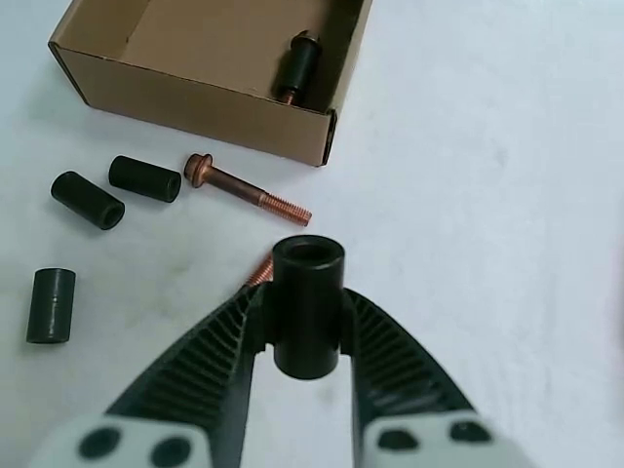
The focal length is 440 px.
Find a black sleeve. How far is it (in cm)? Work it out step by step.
Pixel: (311, 342)
Endpoints: (305, 379), (310, 235)
Size in pixels = √((310 − 305)² + (379 − 235)²) = 144 px
Actual size ≈ 4.4 cm
Distance = focal length × actual size ÷ size in pixels = 440 × 4.4 ÷ 144 = 13.4 cm
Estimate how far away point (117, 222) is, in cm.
24.2
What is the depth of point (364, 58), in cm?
29.9
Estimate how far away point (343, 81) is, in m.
0.228
